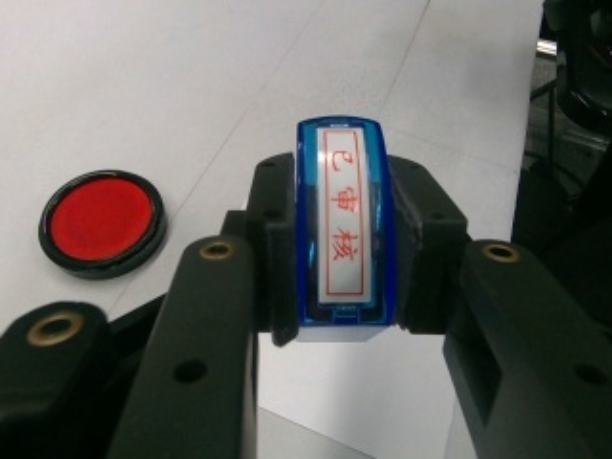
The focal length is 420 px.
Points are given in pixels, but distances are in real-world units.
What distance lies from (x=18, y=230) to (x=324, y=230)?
0.23 metres

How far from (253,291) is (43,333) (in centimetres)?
3.2

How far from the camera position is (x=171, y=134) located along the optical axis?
0.954 feet

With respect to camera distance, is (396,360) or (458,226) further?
(396,360)

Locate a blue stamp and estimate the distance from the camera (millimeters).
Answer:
(343, 230), 98 millimeters

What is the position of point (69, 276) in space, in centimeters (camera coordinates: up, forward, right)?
(-2.6, 23.2, -13.2)

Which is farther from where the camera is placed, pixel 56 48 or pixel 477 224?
pixel 56 48

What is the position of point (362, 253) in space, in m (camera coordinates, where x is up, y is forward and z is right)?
(-0.006, 0.098, 0.013)

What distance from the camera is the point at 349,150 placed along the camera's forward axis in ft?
0.34

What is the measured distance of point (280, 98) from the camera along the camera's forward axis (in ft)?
1.04

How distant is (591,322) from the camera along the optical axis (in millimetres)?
62

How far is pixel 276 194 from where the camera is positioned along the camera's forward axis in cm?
9.7

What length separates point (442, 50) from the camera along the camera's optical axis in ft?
1.18

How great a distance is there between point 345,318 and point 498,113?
0.29 metres

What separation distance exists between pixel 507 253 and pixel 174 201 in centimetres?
21.9

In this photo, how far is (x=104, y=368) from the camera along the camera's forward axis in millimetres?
63

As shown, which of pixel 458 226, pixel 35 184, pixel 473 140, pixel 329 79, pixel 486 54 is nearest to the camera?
pixel 458 226

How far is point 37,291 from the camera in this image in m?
0.23
